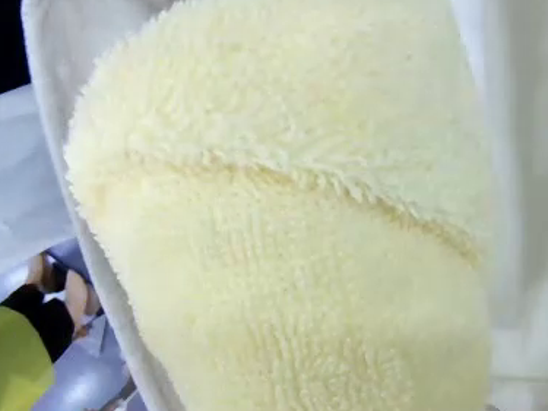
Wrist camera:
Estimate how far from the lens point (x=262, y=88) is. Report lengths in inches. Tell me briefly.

3.0 in, roughly.

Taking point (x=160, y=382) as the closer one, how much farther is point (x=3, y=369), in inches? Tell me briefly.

Looks like 46.9 in.

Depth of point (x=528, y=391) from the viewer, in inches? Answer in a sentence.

It's about 11.0 in away.

